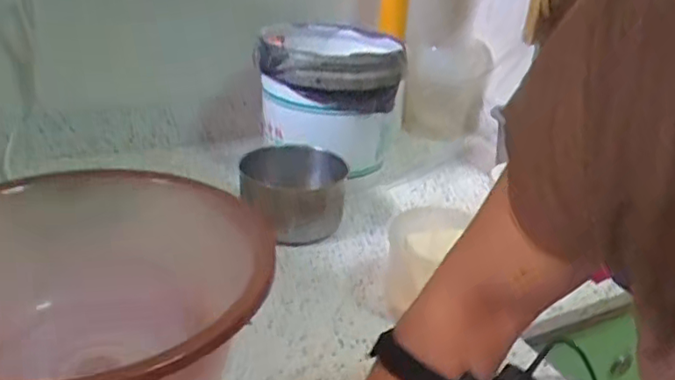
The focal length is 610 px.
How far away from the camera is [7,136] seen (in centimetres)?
83.3

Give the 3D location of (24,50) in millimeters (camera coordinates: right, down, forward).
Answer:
(-393, -176, 766)

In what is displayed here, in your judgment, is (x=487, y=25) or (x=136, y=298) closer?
(x=136, y=298)

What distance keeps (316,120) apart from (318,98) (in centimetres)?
2.9

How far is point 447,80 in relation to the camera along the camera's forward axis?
107.9cm

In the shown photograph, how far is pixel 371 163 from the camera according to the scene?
87.8 cm

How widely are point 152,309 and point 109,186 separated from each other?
0.467ft

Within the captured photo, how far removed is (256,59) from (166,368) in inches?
23.65

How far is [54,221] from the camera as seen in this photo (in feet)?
1.885

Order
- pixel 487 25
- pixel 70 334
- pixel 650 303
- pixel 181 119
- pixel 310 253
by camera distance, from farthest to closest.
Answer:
pixel 487 25 → pixel 181 119 → pixel 310 253 → pixel 70 334 → pixel 650 303

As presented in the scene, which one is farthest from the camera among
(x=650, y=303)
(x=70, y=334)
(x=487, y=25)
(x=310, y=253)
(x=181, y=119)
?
(x=487, y=25)

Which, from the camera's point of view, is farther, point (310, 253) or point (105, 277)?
point (310, 253)

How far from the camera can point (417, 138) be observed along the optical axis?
1.080m

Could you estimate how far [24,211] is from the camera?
55.7cm

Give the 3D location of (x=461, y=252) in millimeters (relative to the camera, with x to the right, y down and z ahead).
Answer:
(85, 43, 418)

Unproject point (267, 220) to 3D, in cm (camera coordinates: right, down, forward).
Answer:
(-7.9, 3.4, 69.1)

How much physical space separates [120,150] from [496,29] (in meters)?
0.657

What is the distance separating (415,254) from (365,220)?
185 mm

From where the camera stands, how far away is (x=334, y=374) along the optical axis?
56.6 centimetres

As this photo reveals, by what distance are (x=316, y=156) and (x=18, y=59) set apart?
1.350ft

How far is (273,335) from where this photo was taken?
59.8cm

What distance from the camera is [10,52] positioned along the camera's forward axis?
77.2 cm

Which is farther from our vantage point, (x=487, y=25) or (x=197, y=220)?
(x=487, y=25)
